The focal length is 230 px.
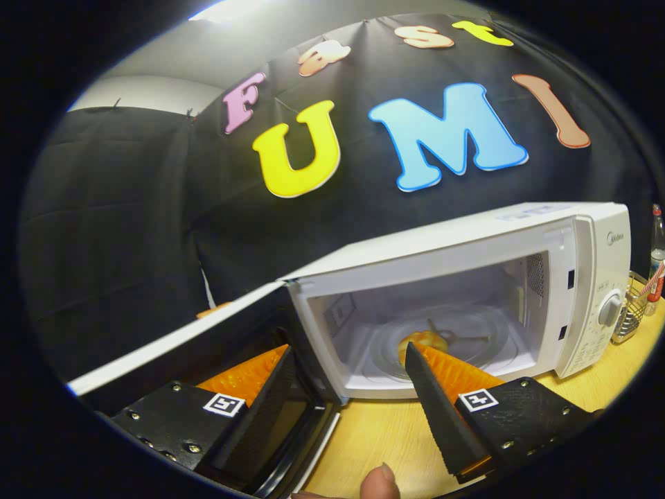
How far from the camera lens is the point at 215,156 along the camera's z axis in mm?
771

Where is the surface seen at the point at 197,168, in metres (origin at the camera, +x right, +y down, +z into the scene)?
(-0.608, -0.419, 0.823)

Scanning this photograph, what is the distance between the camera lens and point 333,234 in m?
0.59

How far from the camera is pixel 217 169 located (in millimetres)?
765

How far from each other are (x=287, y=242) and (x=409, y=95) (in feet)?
1.94

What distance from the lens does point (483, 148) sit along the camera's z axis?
15.03 inches

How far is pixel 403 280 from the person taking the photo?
0.17m

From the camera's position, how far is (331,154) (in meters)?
0.56

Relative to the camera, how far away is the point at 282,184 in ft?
2.09

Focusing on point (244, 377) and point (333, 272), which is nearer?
point (244, 377)

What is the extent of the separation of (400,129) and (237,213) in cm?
58.8

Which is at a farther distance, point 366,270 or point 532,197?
point 532,197

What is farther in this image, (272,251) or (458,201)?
(272,251)

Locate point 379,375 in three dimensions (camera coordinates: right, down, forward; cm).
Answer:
(6.3, 20.2, 26.7)

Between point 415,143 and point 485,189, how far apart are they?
206 mm

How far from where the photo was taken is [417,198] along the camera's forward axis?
1.579 feet

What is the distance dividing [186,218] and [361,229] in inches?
30.40

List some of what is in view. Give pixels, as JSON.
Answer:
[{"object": "microwave", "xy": [474, 277]}, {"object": "door", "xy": [190, 333]}, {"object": "bottle", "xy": [658, 256]}, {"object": "wire basket", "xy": [630, 315]}, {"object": "glass turntable", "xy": [447, 339]}, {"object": "pale wooden desk", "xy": [384, 430]}]
